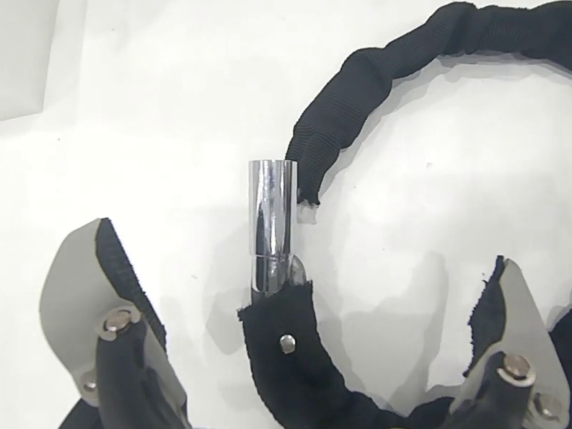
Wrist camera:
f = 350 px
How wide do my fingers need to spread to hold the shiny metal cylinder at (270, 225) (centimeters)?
1.6
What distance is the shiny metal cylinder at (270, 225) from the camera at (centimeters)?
13.0
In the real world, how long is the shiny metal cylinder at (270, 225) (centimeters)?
5.0
